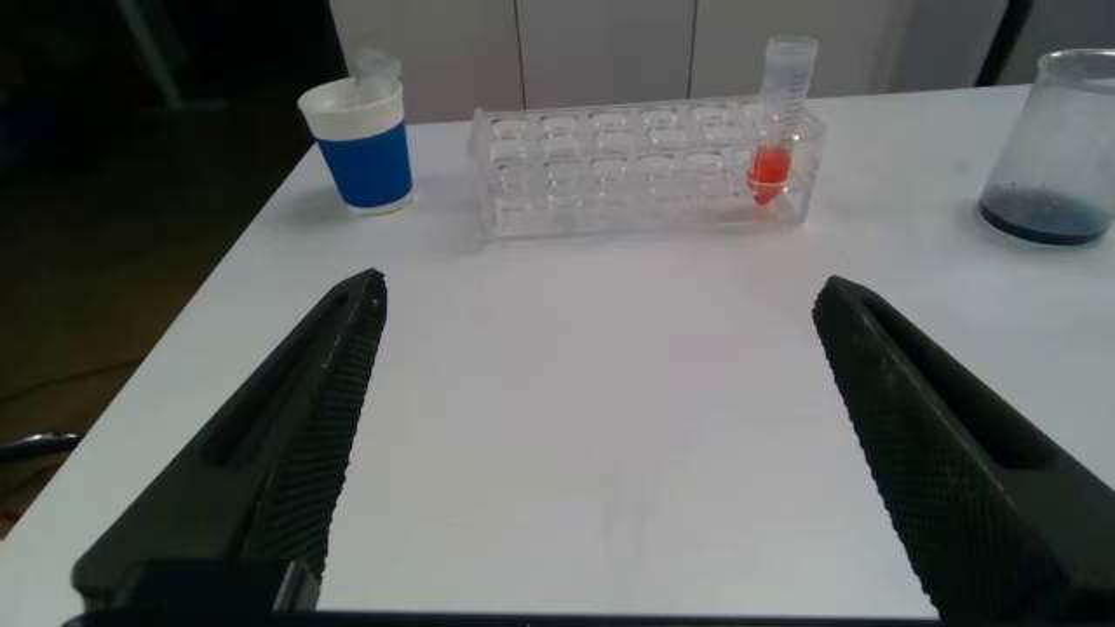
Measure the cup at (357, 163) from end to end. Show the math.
Actual span ≈ 11.0 cm
Edges: (348, 78), (363, 213)
Span in the image = sqrt((363 - 348)^2 + (213 - 78)^2) = 136 px
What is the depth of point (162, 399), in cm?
31.8
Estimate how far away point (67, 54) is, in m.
2.559
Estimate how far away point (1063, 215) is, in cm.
35.8
